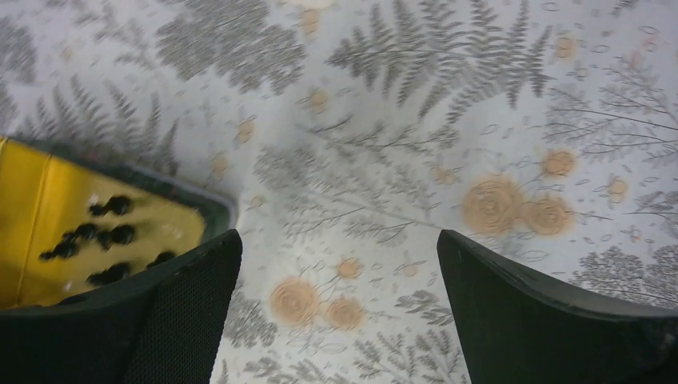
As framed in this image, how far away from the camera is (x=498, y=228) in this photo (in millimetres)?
259

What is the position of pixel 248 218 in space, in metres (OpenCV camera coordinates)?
(-0.076, 0.018, 0.278)

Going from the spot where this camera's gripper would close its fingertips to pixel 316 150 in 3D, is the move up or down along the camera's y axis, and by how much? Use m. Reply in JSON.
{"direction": "up", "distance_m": 0.053}

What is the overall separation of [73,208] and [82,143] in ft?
0.18

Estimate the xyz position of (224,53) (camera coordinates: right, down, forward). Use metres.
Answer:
(-0.091, -0.110, 0.265)

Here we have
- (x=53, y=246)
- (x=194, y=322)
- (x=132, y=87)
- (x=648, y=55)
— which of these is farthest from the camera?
(x=53, y=246)

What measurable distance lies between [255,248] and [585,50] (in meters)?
0.28

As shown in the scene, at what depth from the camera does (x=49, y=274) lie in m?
0.30

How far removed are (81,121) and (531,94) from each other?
35.5 cm

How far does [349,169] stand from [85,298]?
20.4cm

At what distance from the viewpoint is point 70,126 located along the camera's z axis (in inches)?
11.28

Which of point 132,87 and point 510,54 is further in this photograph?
point 132,87

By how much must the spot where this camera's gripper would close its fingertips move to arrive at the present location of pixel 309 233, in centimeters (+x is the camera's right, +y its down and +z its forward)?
(-2.5, 1.1, 12.5)

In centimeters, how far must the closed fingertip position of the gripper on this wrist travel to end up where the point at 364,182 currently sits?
12.0

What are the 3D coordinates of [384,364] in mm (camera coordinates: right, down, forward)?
(34, 137, 280)

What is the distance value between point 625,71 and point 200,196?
1.074 ft

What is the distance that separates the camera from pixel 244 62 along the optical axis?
0.26m

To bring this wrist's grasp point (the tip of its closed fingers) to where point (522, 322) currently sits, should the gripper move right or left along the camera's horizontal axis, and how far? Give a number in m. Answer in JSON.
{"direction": "right", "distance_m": 0.043}

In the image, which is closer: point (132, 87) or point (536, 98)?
point (536, 98)

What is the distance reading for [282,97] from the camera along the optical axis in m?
0.26

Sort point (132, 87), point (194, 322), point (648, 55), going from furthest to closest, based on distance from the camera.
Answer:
point (132, 87) > point (648, 55) > point (194, 322)

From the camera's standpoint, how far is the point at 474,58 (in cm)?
24.7

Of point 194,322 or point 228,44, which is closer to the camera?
point 194,322

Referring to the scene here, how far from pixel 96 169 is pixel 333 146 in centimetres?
20.2

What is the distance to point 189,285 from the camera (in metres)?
0.10

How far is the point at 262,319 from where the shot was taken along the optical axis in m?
0.29

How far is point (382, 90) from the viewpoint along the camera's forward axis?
0.26 m
